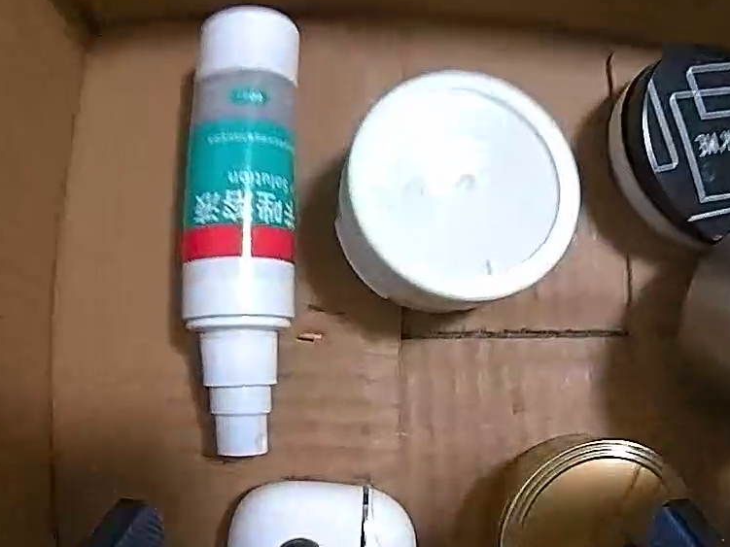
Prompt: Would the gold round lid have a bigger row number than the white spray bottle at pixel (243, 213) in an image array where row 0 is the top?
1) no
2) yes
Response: 2) yes

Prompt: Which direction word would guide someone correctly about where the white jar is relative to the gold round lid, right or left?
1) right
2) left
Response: 2) left

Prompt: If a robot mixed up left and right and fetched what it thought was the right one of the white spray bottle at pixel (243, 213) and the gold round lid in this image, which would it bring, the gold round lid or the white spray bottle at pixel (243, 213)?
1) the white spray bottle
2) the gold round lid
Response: 1) the white spray bottle

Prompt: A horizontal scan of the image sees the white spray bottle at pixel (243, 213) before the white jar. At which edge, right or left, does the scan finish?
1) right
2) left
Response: 1) right

